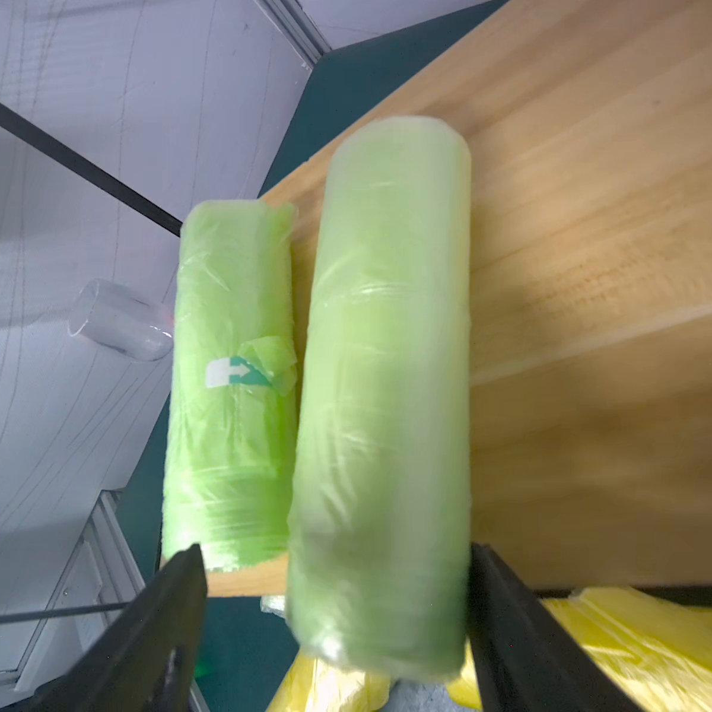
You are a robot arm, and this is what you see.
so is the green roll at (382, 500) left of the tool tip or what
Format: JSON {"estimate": false}
